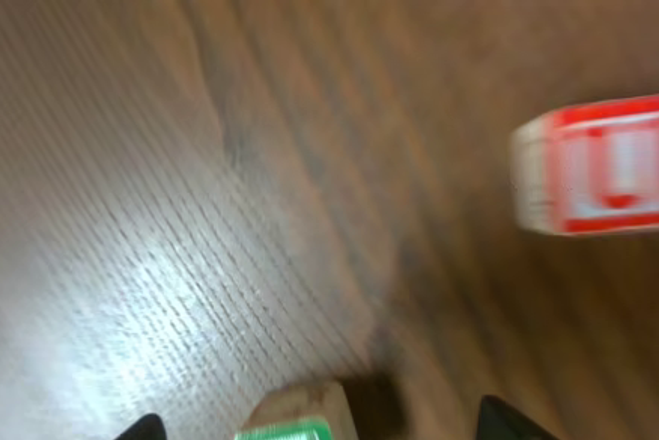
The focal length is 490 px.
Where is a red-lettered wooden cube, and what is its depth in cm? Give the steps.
Location: (608, 155)
Edge pixels: (606, 101), (616, 231)
Apparent size = sqrt((616 - 606)^2 + (231 - 101)^2) = 130 px
True size: about 3.0 cm
Distance from the camera = focal length * true size / apparent size = 490 * 3.0 / 130 = 11.3 cm
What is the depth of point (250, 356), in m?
0.169
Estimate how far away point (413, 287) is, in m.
0.154
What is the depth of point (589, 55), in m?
0.135
